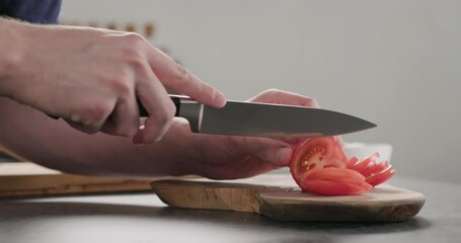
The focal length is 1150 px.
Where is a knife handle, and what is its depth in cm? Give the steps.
Position in the image: (182, 110)
Edges: (47, 114), (201, 110)
Size in pixels = √((201 - 47)² + (114 - 110)²) = 154 px
Physical size ≈ 13.0 cm
Distance = focal length × physical size / size in pixels = 1150 × 13.0 / 154 = 97.1 cm
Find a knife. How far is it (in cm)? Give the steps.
Position in the image: (263, 119)
Edges: (140, 111), (375, 126)
Size in pixels = √((375 - 140)² + (126 - 111)²) = 235 px
Physical size ≈ 20.4 cm
Distance = focal length × physical size / size in pixels = 1150 × 20.4 / 235 = 99.8 cm
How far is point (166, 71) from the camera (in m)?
0.944
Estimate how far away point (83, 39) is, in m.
0.911
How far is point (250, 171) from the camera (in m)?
1.143
